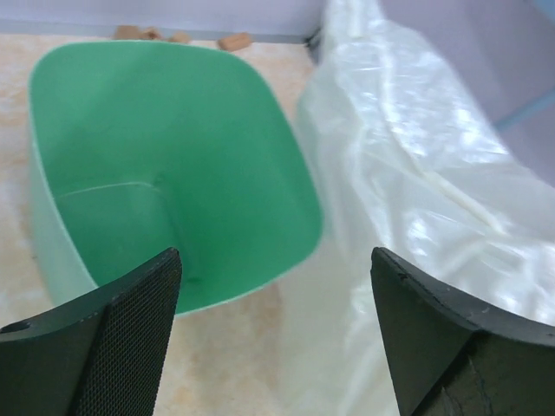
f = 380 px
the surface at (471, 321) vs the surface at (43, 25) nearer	The surface at (471, 321)
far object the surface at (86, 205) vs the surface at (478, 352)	The surface at (86, 205)
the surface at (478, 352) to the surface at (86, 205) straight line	49 cm
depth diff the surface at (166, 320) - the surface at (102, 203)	-36 cm
